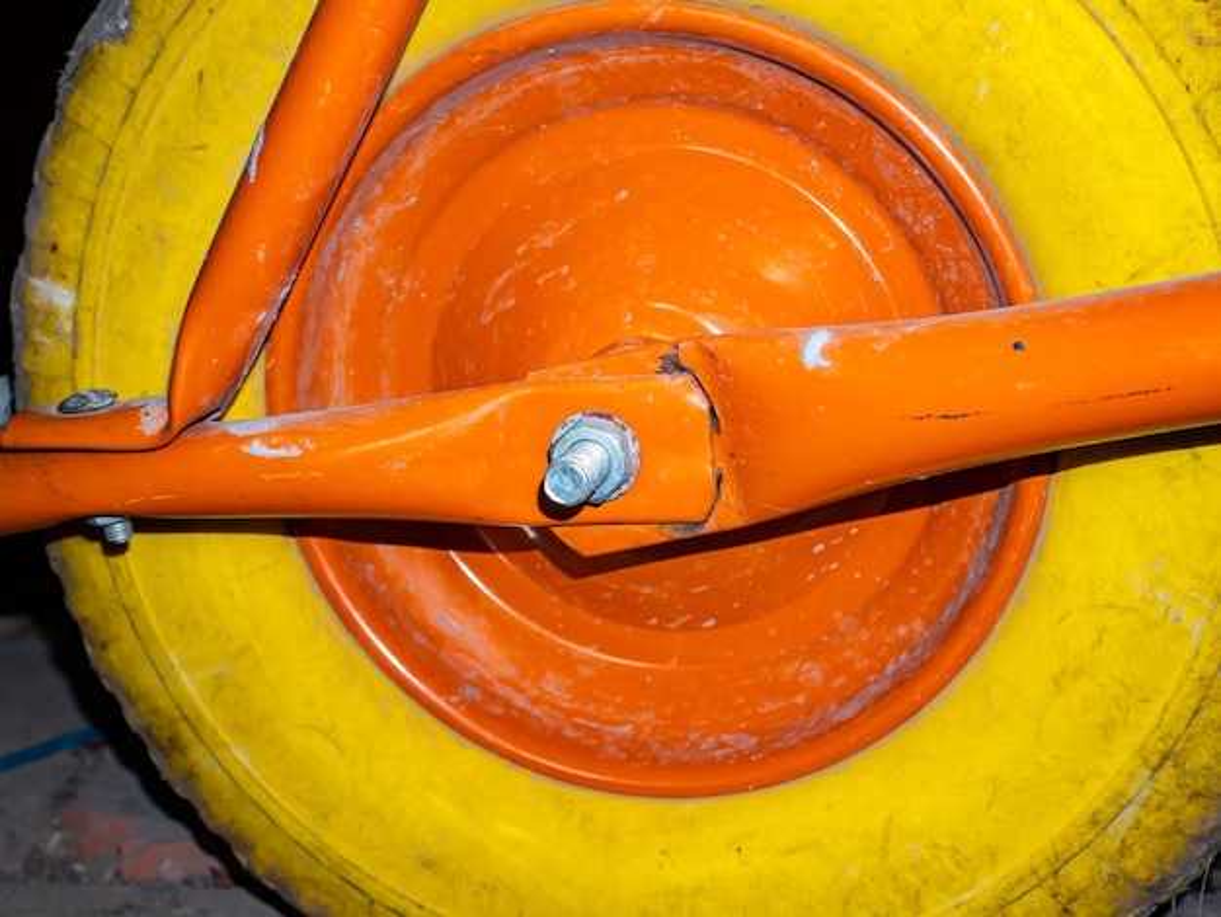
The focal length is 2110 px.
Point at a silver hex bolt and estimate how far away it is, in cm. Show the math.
Pixel: (591, 461)
Endpoints: (551, 500), (625, 424)
Apparent size = √((625 - 551)² + (500 - 424)²) = 106 px
Actual size ≈ 2.8 cm
Depth = focal length · actual size / apparent size = 2110 · 2.8 / 106 = 55.7 cm
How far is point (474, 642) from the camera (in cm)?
66.0
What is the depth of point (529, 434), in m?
0.578
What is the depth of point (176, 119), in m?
0.640
